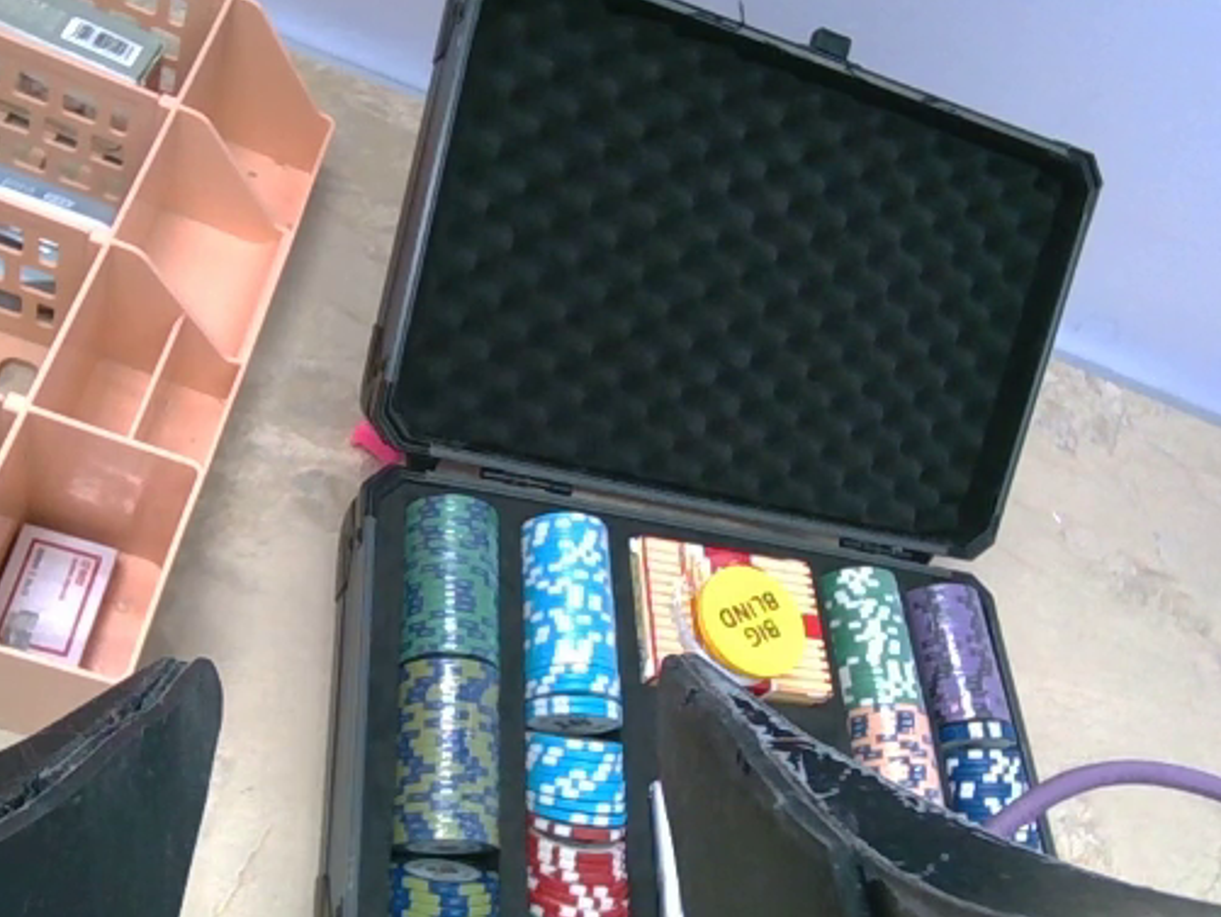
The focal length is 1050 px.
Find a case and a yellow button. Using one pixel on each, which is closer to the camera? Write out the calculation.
Case: at (733, 251), depth ≈ 48.3 cm
Yellow button: at (747, 616), depth ≈ 43.7 cm
Compare the depths: 43.7 < 48.3
Closer: yellow button
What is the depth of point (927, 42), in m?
0.586
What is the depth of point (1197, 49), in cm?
57.7
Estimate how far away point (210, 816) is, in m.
0.395
